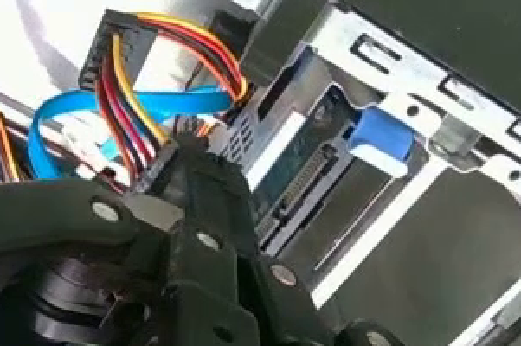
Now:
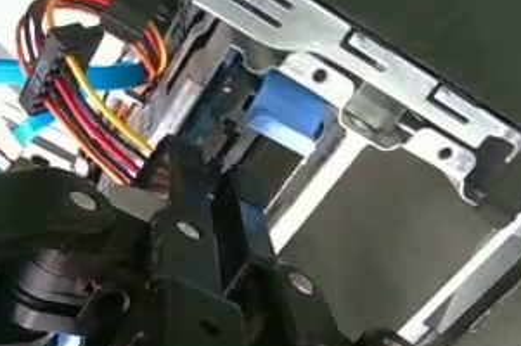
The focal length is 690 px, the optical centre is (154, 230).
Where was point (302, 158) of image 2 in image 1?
[390, 178]
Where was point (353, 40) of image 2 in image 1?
[449, 85]
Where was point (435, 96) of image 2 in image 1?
[513, 129]
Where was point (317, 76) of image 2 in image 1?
[410, 111]
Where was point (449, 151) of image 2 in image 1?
[518, 173]
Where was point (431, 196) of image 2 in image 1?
[488, 208]
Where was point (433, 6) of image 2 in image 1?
[518, 58]
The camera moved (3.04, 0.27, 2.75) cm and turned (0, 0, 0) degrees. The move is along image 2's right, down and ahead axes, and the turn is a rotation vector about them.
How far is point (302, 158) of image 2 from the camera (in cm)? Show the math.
In image 1: (390, 178)
Lens distortion: small
Corrected for the turn = (390, 178) rotated by (0, 0, 0) degrees = (390, 178)
Disparity in x = 390 - 302 = 88 px
Pixels from centre = 390 - 154 = 236 px
Depth = (focal length * move right - pixels from centre * move ahead) / disparity = (690 * 3.04 - 236 * 2.75) / 88 = (2097.6 - 649) / 88 = 1448.6 / 88 = 16.5 cm
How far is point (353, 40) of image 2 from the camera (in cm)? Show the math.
In image 1: (449, 85)
Lens distortion: small
Corrected for the turn = (449, 85) rotated by (0, 0, 0) degrees = (449, 85)
Disparity in x = 449 - 353 = 96 px
Pixels from centre = 449 - 154 = 295 px
Depth = (focal length * move right - pixels from centre * move ahead) / disparity = (690 * 3.04 - 295 * 2.75) / 96 = (2097.6 - 811.25) / 96 = 1286.35 / 96 = 13.4 cm
